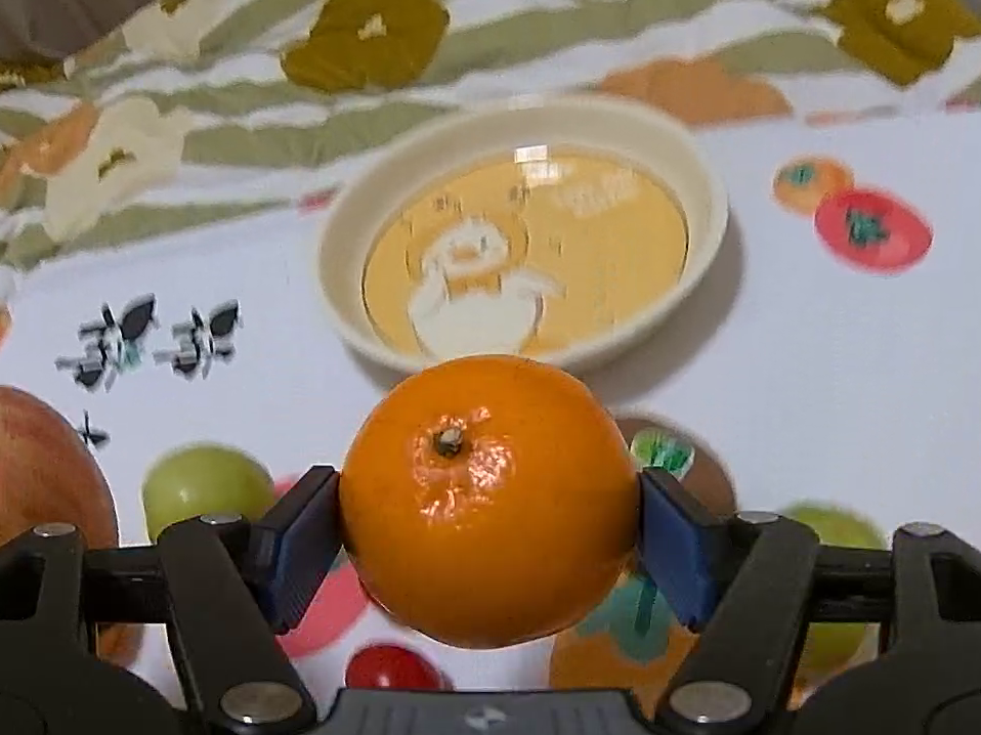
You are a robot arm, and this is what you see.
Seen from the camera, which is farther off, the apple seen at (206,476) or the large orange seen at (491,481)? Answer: I'd go with the apple.
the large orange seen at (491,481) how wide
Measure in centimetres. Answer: Roughly 5.0 cm.
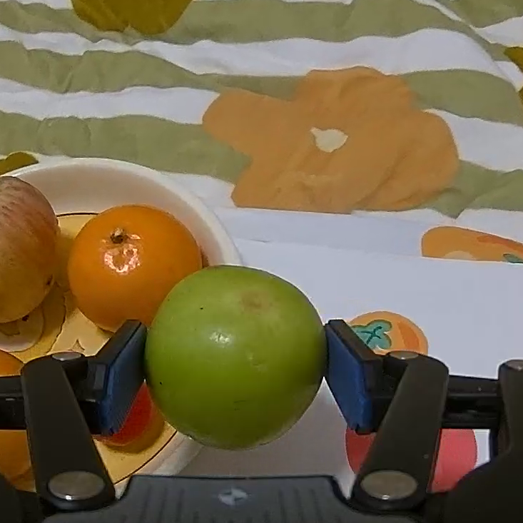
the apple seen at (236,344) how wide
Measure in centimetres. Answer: Roughly 4.3 cm.
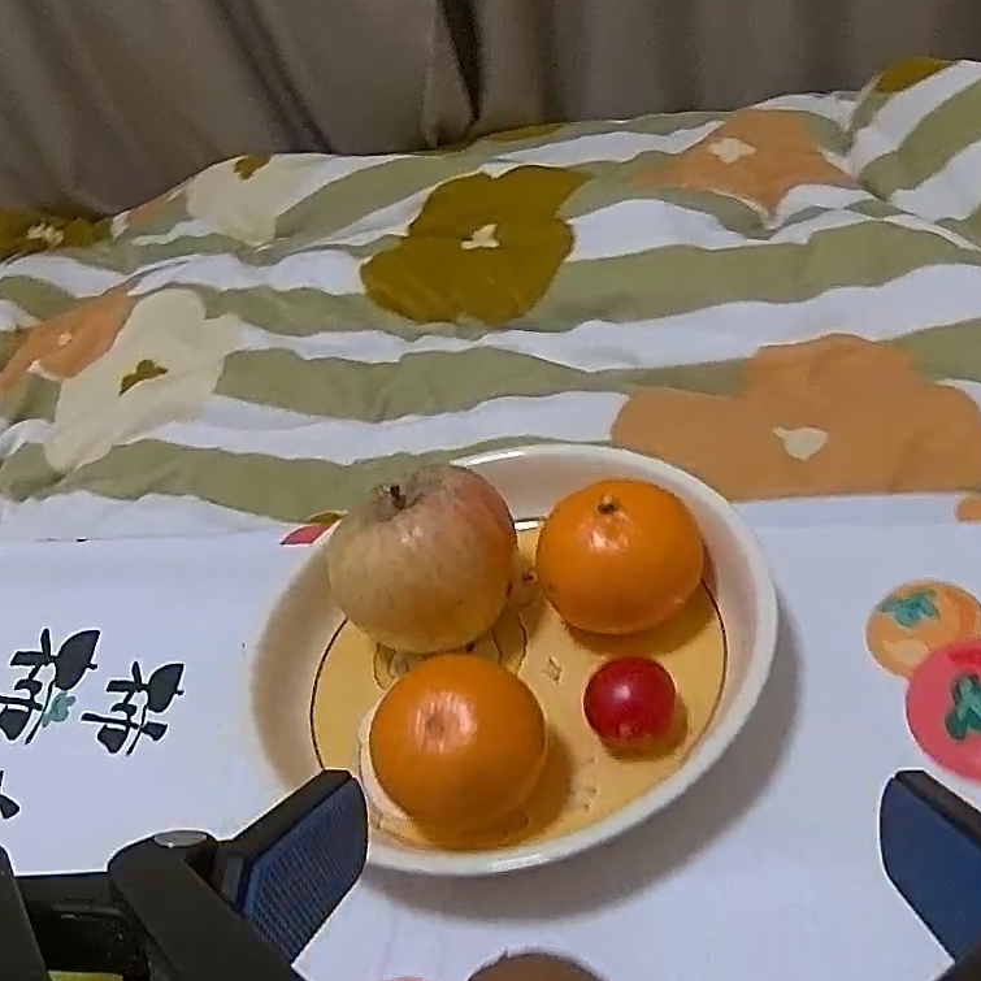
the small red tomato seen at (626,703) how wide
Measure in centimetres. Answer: Roughly 3.1 cm.
